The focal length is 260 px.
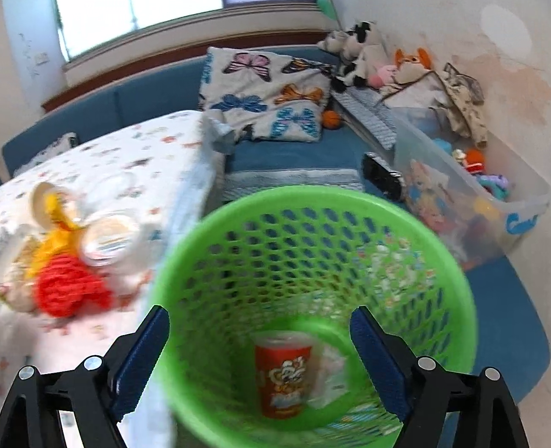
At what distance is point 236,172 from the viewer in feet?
2.884

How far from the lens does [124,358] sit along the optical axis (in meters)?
0.065

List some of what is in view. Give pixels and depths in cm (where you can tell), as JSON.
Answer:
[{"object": "white wrapper", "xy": [331, 375]}, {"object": "clear toy bin", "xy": [481, 207]}, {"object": "green basket", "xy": [447, 262], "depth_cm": 20.1}, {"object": "red printed cup", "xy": [285, 375]}]

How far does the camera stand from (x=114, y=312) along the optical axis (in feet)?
0.613

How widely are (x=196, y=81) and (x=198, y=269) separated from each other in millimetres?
1148

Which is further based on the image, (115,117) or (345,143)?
(115,117)

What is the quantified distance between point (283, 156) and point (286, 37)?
89.6 centimetres

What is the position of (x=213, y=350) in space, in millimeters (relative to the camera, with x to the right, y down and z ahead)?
(-65, 135, 249)

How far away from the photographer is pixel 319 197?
11.07 inches

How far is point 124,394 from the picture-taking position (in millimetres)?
56

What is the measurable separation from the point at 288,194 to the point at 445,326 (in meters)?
0.205

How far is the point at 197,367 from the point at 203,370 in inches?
0.57

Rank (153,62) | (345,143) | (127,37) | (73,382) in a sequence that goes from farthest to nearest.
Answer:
(127,37) > (153,62) > (345,143) > (73,382)

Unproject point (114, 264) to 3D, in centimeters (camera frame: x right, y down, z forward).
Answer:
(-14.0, 3.4, 19.5)

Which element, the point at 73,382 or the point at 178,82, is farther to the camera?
the point at 178,82

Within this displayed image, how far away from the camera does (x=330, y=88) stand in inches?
42.84

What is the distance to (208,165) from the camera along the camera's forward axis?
384 mm

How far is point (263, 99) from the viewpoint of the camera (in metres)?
1.031
